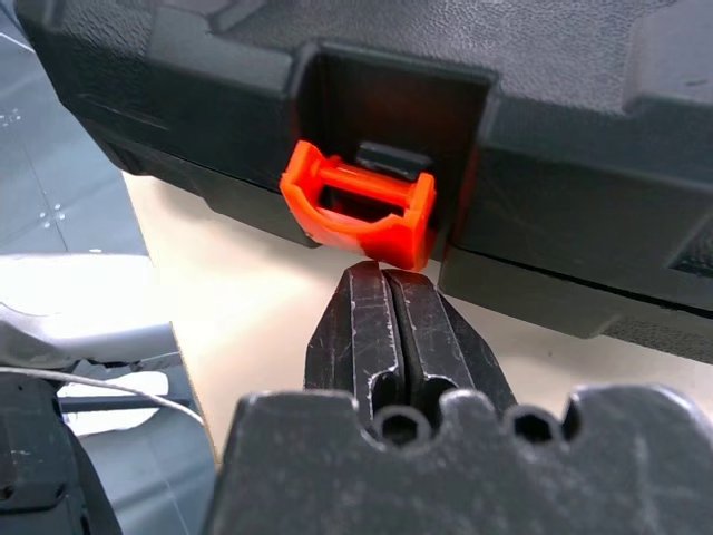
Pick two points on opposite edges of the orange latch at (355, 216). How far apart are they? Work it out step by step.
True size ≈ 1.5 cm
Edge pixels: (347, 249), (367, 170)
Apparent size = sqrt((367 - 347)^2 + (249 - 170)^2) = 81 px
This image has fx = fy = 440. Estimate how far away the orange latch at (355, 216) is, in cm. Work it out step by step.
Distance from the camera = focal length * true size / apparent size = 440 * 1.5 / 81 = 8.1 cm
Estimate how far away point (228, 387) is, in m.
0.139
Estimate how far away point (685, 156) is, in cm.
6.3
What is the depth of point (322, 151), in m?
0.091
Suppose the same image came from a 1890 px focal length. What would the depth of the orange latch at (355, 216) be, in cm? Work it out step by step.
Distance from the camera = focal length * true size / apparent size = 1890 * 1.5 / 81 = 35.0 cm
